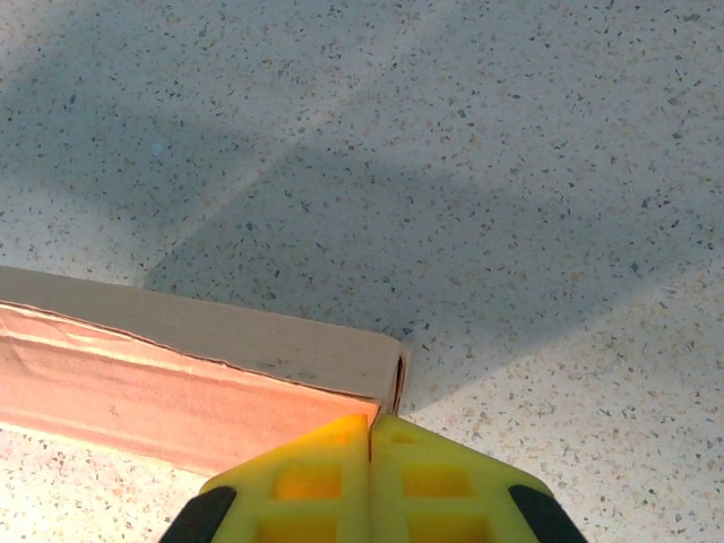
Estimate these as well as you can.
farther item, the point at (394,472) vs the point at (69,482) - the point at (69,482)
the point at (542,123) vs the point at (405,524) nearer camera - the point at (405,524)
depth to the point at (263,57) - 243 millimeters
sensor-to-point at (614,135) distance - 214 millimeters
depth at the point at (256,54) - 244 millimeters
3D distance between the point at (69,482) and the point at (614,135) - 328 millimeters
